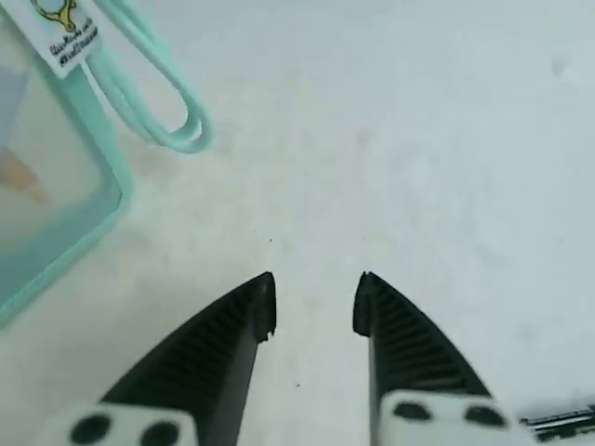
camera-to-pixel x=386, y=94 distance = 29 centimeters
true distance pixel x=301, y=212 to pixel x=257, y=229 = 3 centimeters
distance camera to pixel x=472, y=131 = 28 centimeters
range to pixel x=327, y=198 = 25 centimeters
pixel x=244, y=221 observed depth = 24 centimeters
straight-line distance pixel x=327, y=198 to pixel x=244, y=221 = 5 centimeters
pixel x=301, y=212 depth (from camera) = 24 centimeters
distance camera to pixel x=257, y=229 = 24 centimeters
